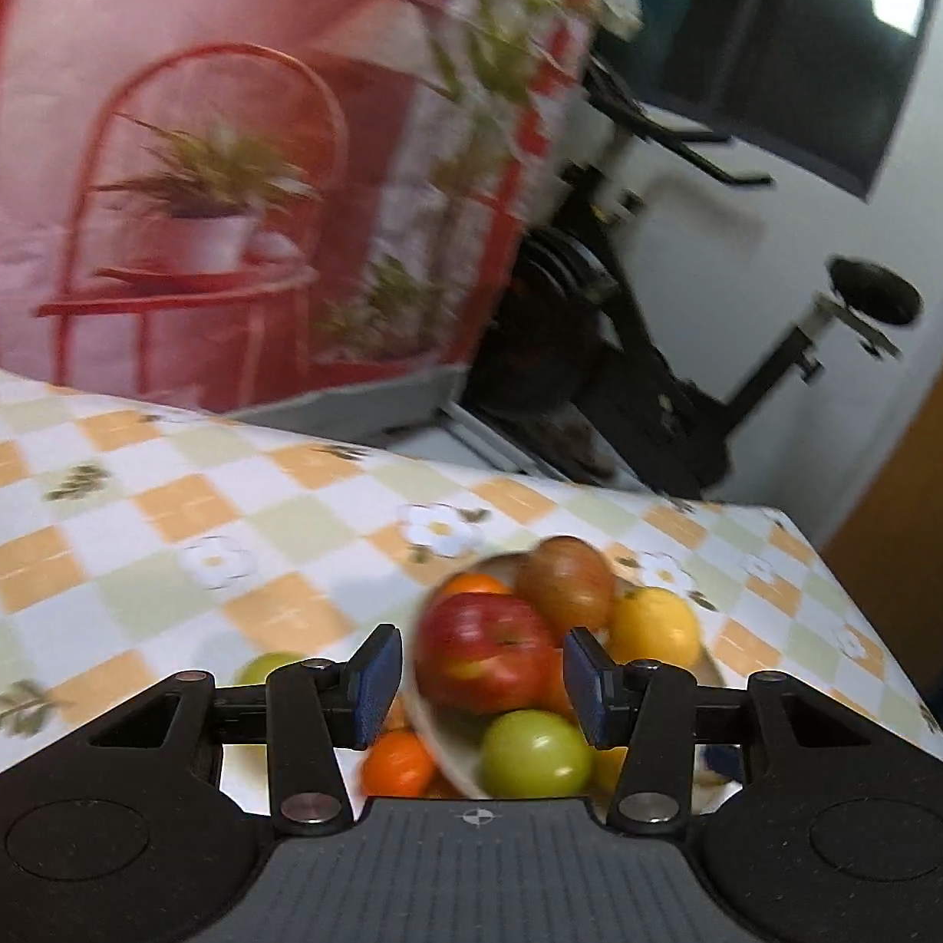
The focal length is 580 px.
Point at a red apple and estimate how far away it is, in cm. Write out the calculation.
Pixel: (484, 651)
Edges: (417, 646), (549, 660)
Size in the image = √((549 - 417)² + (660 - 646)²) = 133 px
Physical size ≈ 5.6 cm
Distance = focal length · physical size / size in the image = 580 · 5.6 / 133 = 24.4 cm
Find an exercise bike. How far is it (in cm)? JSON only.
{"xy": [548, 380], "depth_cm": 126.1}
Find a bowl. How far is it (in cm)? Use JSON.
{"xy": [450, 734], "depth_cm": 23.1}
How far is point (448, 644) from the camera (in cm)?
23.4
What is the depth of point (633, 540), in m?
0.432
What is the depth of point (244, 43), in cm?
46.5
